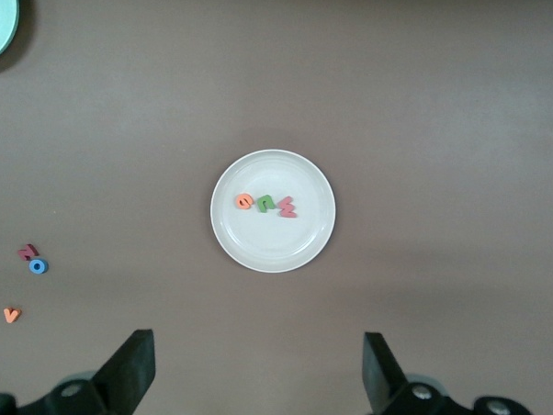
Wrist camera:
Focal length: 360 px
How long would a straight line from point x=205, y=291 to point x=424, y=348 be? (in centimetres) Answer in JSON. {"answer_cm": 40}
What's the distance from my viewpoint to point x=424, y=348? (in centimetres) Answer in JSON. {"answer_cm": 62}
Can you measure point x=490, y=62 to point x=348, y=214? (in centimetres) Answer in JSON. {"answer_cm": 33}
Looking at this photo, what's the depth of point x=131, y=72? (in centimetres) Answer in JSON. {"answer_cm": 56}
